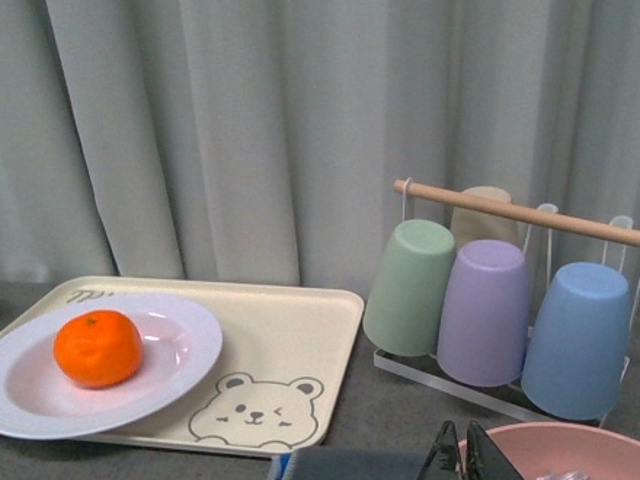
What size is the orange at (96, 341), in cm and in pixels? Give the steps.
Actual size ≈ 7.3 cm
Opposite edges: (87, 314), (111, 386)
Size in the image = √((111 − 87)² + (386 − 314)²) = 76 px
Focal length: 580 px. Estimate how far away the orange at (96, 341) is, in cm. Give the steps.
Depth = focal length × actual size ÷ size in the image = 580 × 7.3 ÷ 76 = 55.7 cm
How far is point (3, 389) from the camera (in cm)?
51.9
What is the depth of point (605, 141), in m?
0.628
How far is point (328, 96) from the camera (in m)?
0.600
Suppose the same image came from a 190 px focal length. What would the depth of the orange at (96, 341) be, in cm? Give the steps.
Depth = focal length × actual size ÷ size in the image = 190 × 7.3 ÷ 76 = 18.2 cm
